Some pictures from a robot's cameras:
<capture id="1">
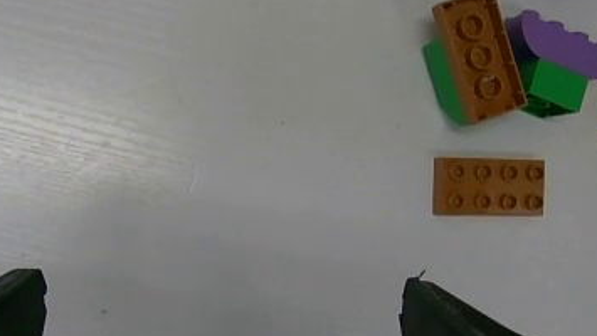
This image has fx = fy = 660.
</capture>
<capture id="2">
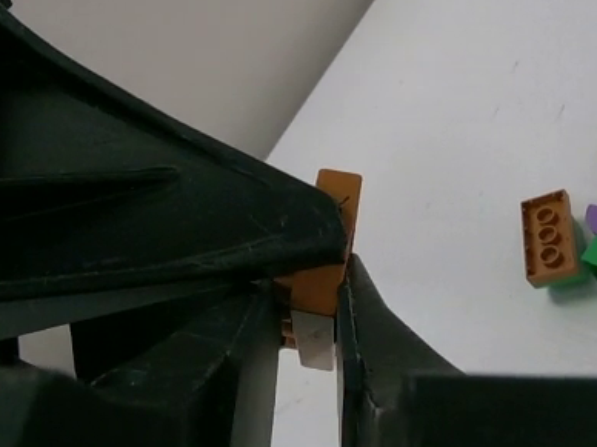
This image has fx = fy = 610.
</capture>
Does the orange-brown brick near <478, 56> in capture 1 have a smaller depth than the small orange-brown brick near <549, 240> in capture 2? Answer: yes
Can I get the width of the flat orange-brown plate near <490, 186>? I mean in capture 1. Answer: 1.2 inches
